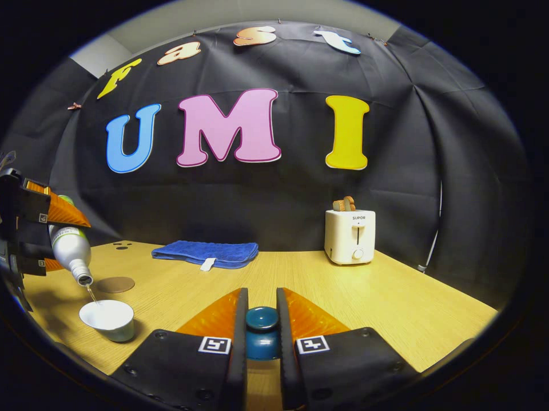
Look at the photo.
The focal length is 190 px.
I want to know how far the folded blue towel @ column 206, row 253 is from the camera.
58.7 cm.
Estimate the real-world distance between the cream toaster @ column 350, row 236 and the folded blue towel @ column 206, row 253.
47.0 cm.
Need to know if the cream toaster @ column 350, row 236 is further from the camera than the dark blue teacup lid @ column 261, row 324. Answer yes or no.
Yes.
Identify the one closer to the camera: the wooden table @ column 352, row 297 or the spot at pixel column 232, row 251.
The wooden table @ column 352, row 297.
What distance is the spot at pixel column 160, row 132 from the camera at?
59.9 cm.
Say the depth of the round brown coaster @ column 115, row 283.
28.2 cm.
